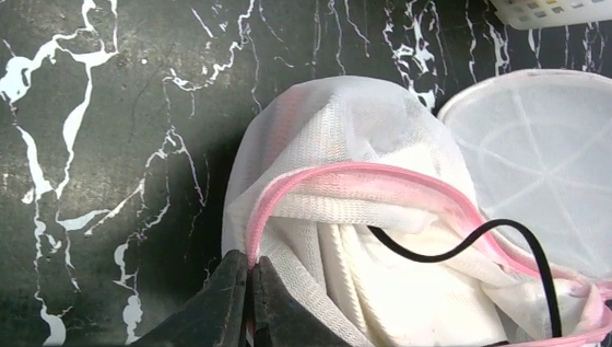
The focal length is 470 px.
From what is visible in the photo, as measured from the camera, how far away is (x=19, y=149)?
7.21 inches

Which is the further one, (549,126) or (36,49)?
(549,126)

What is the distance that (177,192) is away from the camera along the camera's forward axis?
223 mm

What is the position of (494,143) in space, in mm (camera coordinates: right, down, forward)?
(121, -18, 322)

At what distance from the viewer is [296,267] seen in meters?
0.160

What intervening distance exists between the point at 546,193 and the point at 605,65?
0.335m

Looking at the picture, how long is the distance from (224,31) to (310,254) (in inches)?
5.74

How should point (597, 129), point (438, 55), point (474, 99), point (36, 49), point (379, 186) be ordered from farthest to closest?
point (438, 55) → point (474, 99) → point (597, 129) → point (36, 49) → point (379, 186)

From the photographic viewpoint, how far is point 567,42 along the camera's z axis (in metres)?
0.501

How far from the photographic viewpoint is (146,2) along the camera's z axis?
230mm

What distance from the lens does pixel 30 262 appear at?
0.584 feet

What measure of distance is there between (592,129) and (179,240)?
252mm

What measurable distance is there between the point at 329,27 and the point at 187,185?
0.142 meters

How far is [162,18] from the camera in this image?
23.4 centimetres

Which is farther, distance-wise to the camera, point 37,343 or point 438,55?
point 438,55

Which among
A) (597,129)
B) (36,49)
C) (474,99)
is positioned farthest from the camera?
(474,99)

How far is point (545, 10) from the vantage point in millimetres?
391

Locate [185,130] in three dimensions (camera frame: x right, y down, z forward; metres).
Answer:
(-0.060, -0.021, 0.231)

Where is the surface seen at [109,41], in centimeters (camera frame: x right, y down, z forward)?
(-9.1, -6.1, 21.5)

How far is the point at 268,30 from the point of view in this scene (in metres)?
0.274

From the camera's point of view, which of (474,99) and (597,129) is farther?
(474,99)

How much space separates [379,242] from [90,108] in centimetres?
13.8

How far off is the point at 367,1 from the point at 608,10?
0.177 meters
